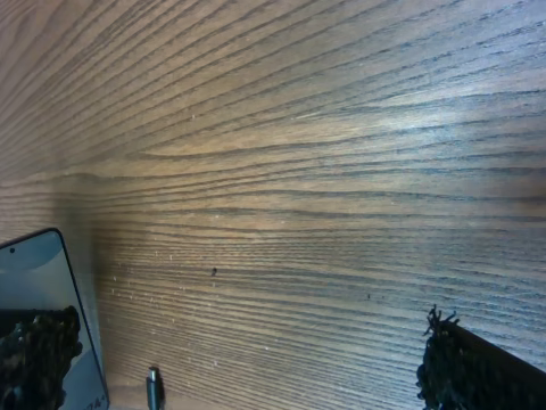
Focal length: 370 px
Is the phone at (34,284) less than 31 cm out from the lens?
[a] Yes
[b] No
[a] Yes
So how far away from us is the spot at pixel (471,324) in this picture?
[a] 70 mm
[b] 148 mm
[b] 148 mm
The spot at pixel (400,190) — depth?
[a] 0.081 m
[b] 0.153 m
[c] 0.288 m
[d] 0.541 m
[b] 0.153 m
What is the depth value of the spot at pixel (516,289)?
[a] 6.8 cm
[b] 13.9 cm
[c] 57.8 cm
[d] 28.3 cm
[b] 13.9 cm
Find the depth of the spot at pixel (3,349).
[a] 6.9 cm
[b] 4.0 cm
[a] 6.9 cm
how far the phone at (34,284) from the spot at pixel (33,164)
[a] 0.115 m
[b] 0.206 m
[a] 0.115 m
